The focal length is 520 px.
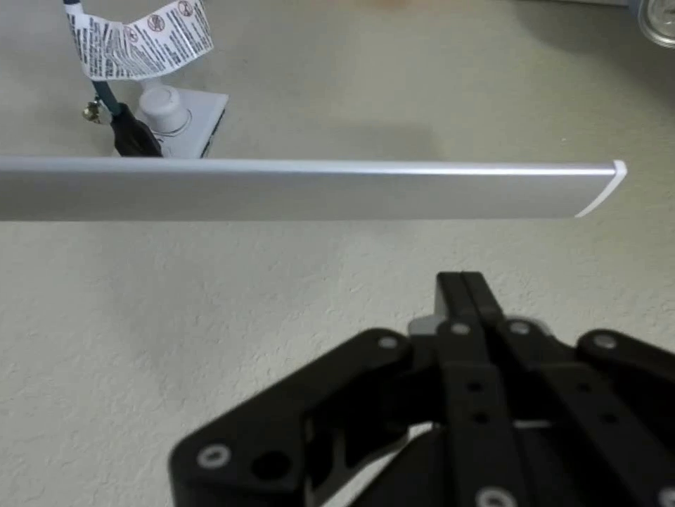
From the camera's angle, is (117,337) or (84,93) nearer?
(117,337)

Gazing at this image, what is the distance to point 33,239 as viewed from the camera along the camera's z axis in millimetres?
384

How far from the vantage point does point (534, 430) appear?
9.3 cm

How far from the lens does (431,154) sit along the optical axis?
37.1 centimetres

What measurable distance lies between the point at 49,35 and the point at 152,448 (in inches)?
15.77

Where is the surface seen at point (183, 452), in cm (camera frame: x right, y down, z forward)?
(-2.6, 3.3, 8.7)

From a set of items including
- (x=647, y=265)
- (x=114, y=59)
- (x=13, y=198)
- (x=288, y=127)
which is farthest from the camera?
(x=288, y=127)

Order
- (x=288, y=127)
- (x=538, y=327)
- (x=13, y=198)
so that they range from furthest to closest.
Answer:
1. (x=288, y=127)
2. (x=13, y=198)
3. (x=538, y=327)

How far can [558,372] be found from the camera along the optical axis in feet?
0.325

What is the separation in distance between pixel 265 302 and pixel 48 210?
160 mm

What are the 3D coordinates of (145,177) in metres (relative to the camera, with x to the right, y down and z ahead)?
(-0.065, -0.026, 0.180)

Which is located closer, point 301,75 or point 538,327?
point 538,327

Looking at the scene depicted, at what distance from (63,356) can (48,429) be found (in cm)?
4.4

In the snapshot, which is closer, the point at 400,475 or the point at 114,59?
the point at 400,475

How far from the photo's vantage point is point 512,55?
403 millimetres

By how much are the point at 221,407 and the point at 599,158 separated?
29.6 cm

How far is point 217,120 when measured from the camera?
1.350 feet

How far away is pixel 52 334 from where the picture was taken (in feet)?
1.132

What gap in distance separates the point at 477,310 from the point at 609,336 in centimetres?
3.3

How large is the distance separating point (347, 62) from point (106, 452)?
32.9 cm

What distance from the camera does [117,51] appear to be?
0.337 meters

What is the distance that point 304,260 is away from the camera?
344mm

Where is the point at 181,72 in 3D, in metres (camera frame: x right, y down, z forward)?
(-0.132, -0.154, 0.446)
